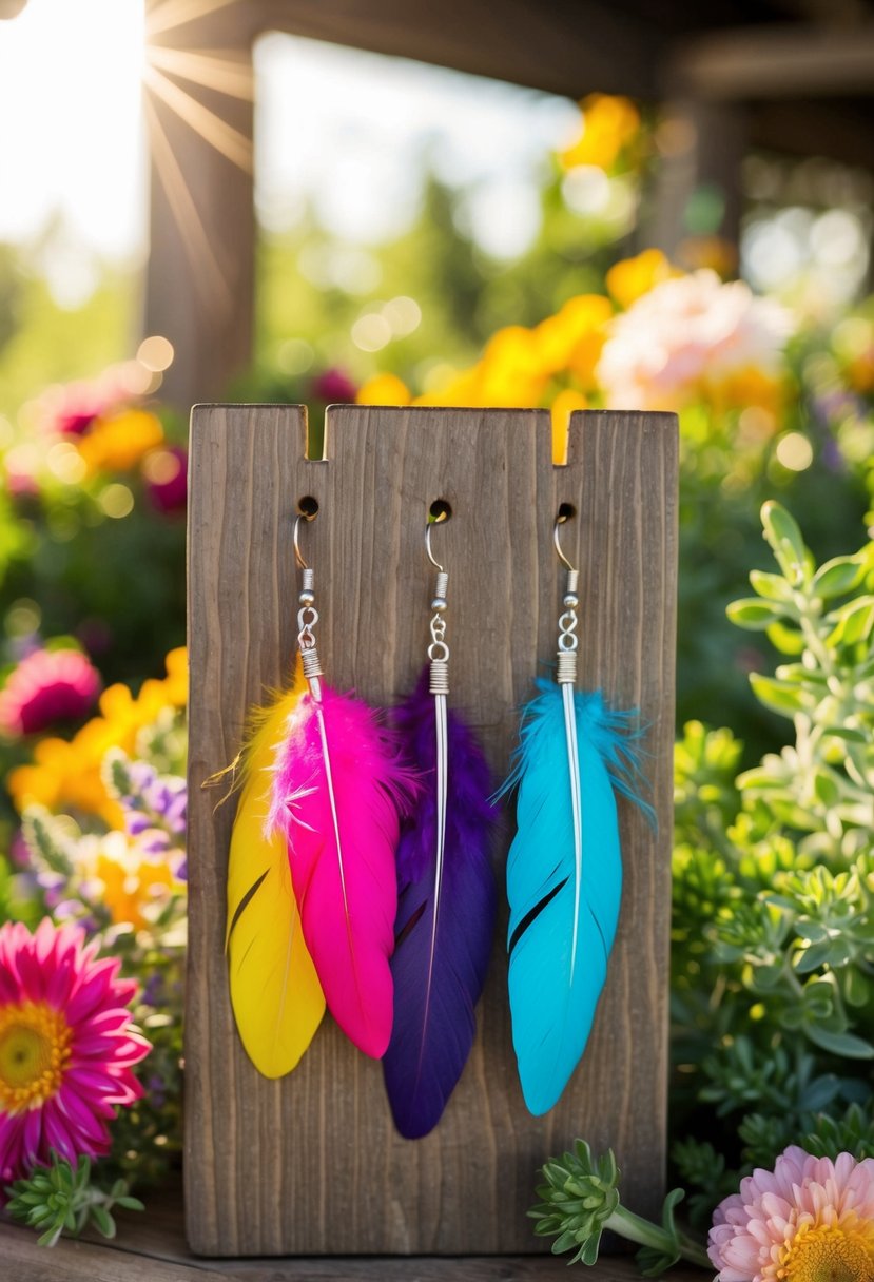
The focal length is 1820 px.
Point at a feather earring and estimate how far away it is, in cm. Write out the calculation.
Pixel: (440, 894)
Edge pixels: (429, 524), (429, 1129)
Size in pixels = 1129 − 524 = 605 px
True size ≈ 9.3 cm
Distance from the camera = focal length × true size ÷ size in pixels = 1820 × 9.3 ÷ 605 = 28.0 cm
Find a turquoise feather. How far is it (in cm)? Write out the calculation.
Pixel: (563, 881)
Edge pixels: (543, 1111), (578, 693)
Size in pixels = √((578 − 543)² + (1111 − 693)²) = 419 px
True size ≈ 6.4 cm
Distance from the camera = focal length × true size ÷ size in pixels = 1820 × 6.4 ÷ 419 = 27.8 cm
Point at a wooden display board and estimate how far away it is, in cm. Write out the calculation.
Pixel: (379, 648)
Edge pixels: (397, 1251), (449, 411)
Size in pixels = √((449 − 397)² + (1251 − 411)²) = 842 px
True size ≈ 13.1 cm
Distance from the camera = focal length × true size ÷ size in pixels = 1820 × 13.1 ÷ 842 = 28.3 cm
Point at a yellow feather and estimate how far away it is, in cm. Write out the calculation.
Pixel: (268, 915)
Edge pixels: (275, 1073), (298, 662)
Size in pixels = √((298 − 275)² + (1073 − 662)²) = 412 px
True size ≈ 6.3 cm
Distance from the camera = focal length × true size ÷ size in pixels = 1820 × 6.3 ÷ 412 = 27.8 cm
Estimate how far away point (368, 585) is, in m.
0.28
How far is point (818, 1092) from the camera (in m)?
0.30
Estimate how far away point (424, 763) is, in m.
0.28
